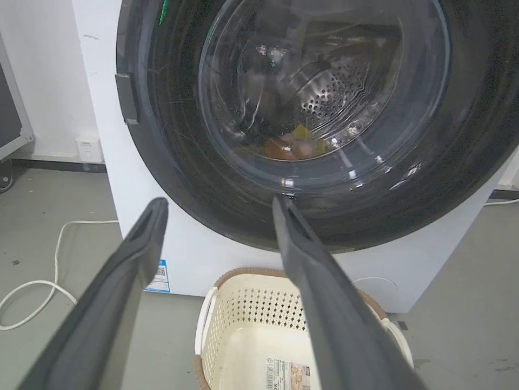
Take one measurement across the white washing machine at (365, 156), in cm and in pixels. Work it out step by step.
Actual span ≈ 55.4 cm
Edges: (105, 156), (509, 156)
Apparent span = 509 - 105 = 404 px
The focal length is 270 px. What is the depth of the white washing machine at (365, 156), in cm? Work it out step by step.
Depth = focal length × actual span / apparent span = 270 × 55.4 / 404 = 37.0 cm
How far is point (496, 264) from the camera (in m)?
0.723
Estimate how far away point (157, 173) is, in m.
0.392
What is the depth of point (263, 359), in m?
0.516
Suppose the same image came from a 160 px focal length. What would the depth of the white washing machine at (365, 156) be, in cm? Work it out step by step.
Depth = focal length × actual span / apparent span = 160 × 55.4 / 404 = 21.9 cm
